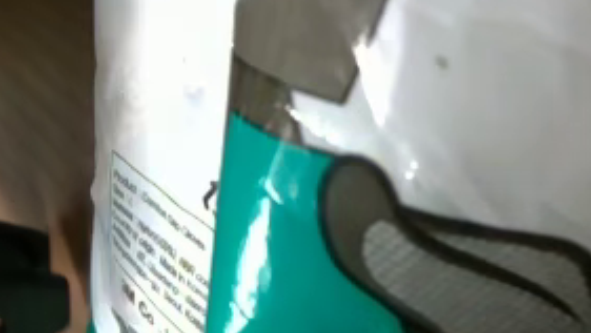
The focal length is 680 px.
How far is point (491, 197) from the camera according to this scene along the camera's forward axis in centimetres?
6.5

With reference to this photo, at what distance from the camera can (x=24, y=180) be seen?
0.186m

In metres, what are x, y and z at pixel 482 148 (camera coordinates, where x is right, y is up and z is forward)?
(0.018, 0.002, 0.065)

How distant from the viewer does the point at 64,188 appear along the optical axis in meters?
0.169

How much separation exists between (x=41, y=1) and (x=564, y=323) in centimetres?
13.4

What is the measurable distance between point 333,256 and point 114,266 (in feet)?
0.225

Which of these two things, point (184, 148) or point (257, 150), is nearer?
point (257, 150)

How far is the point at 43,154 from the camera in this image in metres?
0.173

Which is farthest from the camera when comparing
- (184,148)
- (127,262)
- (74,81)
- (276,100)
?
(74,81)

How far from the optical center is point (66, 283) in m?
0.166

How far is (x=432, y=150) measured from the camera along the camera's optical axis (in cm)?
6.8

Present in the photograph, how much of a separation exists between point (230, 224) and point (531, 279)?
0.128 ft

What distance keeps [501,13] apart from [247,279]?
4.4cm

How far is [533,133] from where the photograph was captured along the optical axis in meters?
0.062

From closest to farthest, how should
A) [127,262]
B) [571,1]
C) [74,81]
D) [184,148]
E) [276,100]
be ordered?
[571,1] < [276,100] < [184,148] < [127,262] < [74,81]

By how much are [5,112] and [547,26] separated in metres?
0.160

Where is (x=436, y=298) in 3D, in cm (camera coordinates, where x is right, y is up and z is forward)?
(1.4, -1.3, 6.9)

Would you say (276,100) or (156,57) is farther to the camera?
(156,57)

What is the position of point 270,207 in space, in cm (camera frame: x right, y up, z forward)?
(-0.3, -0.5, 8.2)

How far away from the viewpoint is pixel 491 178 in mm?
64

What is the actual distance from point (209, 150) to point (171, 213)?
0.017 metres

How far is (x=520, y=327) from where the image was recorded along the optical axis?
64 millimetres

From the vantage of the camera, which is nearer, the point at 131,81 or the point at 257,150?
the point at 257,150
